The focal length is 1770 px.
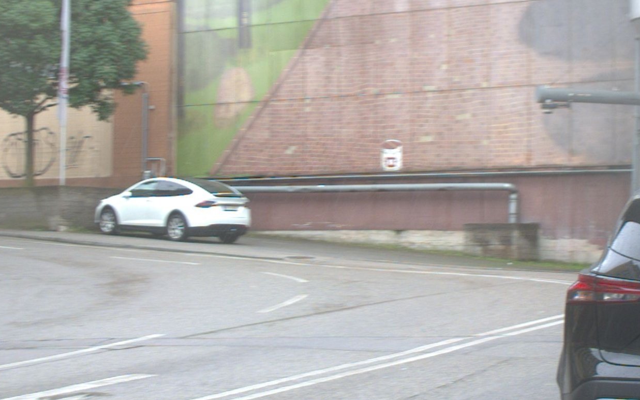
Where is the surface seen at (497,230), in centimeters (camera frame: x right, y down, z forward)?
(480, 81, 4803)

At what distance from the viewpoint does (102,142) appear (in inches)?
2283

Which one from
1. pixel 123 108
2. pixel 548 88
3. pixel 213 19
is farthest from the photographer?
pixel 213 19

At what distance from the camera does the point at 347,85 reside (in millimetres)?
52833

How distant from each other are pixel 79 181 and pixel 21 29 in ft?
15.3

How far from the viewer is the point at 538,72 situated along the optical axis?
49.0 metres

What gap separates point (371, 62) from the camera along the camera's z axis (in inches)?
2059

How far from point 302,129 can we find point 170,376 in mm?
39312

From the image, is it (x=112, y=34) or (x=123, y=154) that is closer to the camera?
(x=112, y=34)

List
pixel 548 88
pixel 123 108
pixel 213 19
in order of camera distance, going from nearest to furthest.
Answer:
pixel 548 88 < pixel 123 108 < pixel 213 19

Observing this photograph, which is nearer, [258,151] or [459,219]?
[459,219]

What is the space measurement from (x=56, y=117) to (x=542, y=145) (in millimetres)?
18175

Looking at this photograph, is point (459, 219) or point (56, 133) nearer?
point (459, 219)

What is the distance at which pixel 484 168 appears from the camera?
49381mm

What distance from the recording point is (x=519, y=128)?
4941 cm

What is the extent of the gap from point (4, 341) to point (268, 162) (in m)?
36.8

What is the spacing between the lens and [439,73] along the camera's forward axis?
5089 centimetres

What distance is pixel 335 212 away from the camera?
5245 centimetres

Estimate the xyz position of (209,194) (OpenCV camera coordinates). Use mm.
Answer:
(-2873, -138, 46275)

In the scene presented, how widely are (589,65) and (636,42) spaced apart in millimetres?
1453

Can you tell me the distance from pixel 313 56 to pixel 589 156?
31.9ft

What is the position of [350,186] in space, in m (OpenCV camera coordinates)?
(0.87, -0.41, 52.10)

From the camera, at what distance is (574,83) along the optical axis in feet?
159
